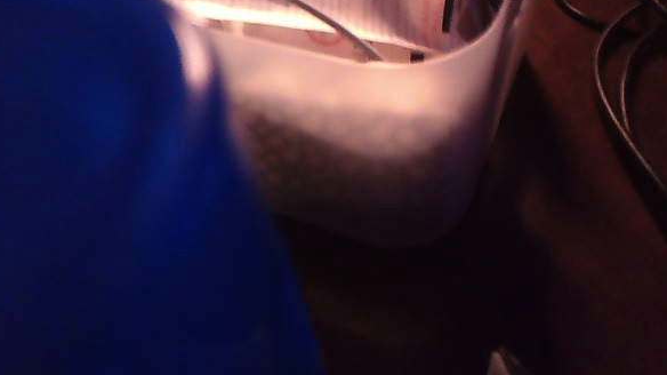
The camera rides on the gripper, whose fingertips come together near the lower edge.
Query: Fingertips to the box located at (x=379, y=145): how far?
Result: 70 mm
